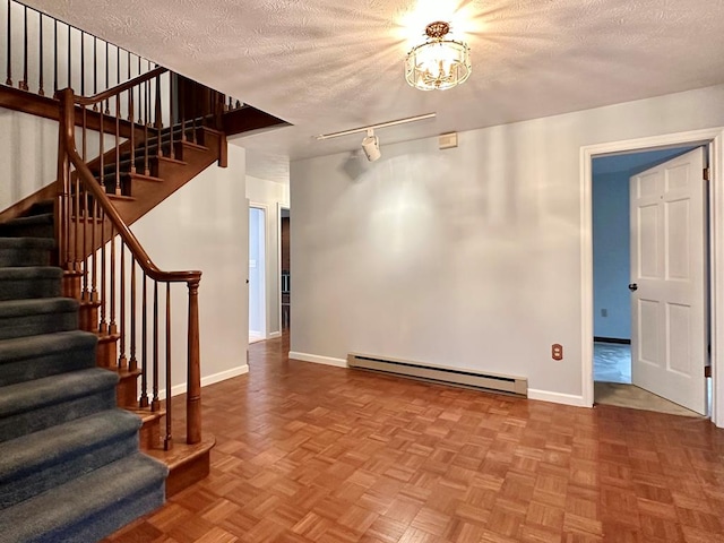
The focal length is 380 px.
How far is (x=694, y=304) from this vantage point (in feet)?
9.25

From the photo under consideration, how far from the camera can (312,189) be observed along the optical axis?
4.36m

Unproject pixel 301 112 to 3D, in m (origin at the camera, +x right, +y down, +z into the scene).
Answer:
(-0.47, -1.24, 2.99)

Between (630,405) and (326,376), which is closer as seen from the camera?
(630,405)

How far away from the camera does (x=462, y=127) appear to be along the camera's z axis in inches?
131

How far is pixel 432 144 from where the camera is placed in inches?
142

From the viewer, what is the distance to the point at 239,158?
12.8ft

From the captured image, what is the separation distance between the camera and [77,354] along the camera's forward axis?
2055mm

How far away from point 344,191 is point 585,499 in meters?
3.27

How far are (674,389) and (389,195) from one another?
2877mm

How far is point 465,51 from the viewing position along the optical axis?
1.78 m

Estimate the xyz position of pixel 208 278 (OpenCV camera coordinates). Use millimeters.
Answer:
(-1435, 69, 3602)

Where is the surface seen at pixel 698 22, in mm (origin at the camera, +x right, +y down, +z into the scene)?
(1605, -1190, 1835)

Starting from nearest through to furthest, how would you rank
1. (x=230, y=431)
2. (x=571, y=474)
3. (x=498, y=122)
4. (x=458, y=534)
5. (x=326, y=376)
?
(x=458, y=534)
(x=571, y=474)
(x=230, y=431)
(x=498, y=122)
(x=326, y=376)

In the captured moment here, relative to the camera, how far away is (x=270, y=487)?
1.95 meters

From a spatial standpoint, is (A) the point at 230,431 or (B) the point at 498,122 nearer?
(A) the point at 230,431

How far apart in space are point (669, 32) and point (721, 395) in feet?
7.56

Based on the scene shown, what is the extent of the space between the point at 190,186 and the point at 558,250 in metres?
3.16

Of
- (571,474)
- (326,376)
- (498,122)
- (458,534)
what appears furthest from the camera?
(326,376)

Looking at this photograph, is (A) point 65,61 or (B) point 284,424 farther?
(A) point 65,61

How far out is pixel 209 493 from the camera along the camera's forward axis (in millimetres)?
1890

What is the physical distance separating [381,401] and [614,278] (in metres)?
4.28

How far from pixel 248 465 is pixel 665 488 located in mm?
2166
